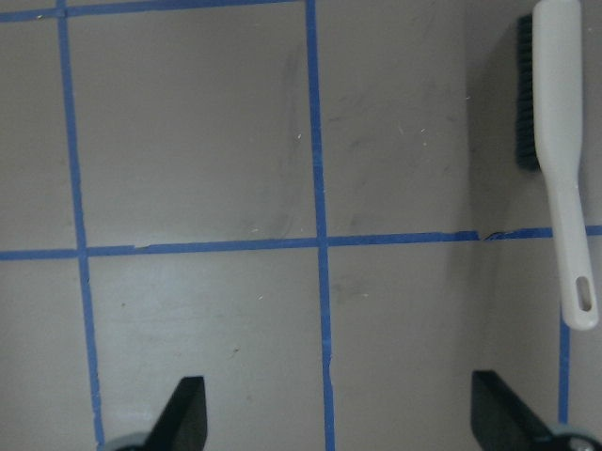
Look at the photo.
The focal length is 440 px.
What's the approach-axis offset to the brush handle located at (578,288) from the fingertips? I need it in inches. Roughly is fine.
I'd say 8 in.
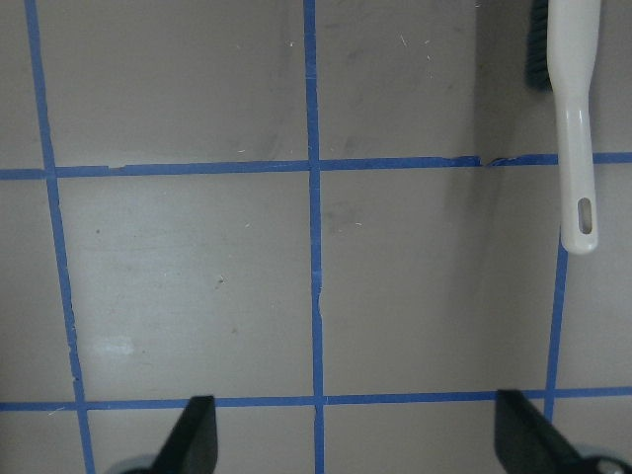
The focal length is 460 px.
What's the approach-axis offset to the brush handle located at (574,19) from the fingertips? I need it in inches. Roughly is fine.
I'd say 8 in.
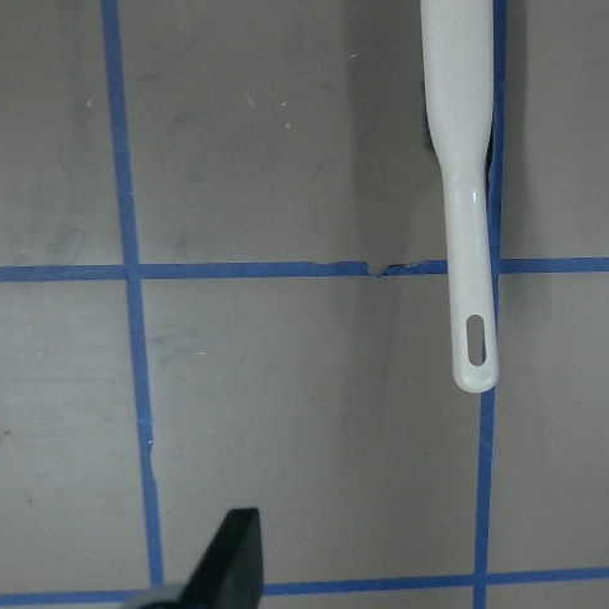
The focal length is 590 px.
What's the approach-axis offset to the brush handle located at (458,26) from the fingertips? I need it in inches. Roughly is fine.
I'd say 7 in.
